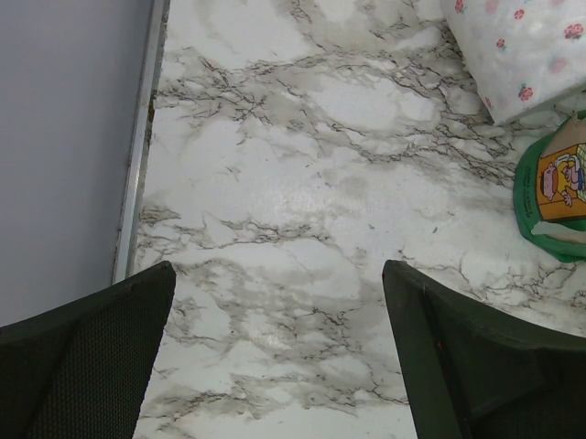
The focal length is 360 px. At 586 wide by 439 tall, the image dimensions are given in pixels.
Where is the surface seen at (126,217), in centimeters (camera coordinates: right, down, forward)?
(-17.0, -0.7, 35.8)

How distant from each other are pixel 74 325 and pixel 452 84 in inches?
13.37

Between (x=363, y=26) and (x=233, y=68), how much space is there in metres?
0.128

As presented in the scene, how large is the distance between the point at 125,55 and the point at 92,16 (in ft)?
0.164

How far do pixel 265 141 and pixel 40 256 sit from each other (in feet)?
0.686

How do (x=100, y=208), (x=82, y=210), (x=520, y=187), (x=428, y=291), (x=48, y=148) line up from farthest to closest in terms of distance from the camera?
(x=100, y=208) > (x=82, y=210) > (x=520, y=187) > (x=48, y=148) > (x=428, y=291)

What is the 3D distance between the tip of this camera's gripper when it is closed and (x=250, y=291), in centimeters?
18.8

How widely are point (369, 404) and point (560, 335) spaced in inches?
10.86

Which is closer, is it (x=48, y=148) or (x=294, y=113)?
(x=48, y=148)

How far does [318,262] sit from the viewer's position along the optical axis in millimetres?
324

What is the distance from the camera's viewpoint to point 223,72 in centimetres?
34.2

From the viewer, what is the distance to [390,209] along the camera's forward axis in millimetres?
320

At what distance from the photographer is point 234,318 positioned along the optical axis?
1.079 feet

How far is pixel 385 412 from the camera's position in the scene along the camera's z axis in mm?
312

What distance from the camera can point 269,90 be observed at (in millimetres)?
336

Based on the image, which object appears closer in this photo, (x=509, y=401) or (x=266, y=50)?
(x=509, y=401)

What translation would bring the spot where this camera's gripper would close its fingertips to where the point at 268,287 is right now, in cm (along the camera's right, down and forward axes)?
(-1.8, 3.9, 17.8)

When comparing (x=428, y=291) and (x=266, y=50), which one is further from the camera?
(x=266, y=50)

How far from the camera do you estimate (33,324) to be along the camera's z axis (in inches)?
3.27

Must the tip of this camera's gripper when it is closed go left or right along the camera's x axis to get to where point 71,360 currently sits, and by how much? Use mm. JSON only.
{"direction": "left", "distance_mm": 43}

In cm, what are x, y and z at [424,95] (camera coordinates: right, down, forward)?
(11.5, -11.6, 32.2)

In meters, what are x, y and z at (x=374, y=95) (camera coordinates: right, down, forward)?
(0.071, -0.118, 0.326)

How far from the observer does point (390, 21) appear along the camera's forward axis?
0.328 m

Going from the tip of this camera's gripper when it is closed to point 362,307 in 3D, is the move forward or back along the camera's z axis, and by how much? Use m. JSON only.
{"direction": "forward", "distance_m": 0.169}

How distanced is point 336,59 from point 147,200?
222 millimetres

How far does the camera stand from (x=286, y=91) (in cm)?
33.4

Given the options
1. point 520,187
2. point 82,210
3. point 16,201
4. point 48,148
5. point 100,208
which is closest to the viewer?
point 16,201
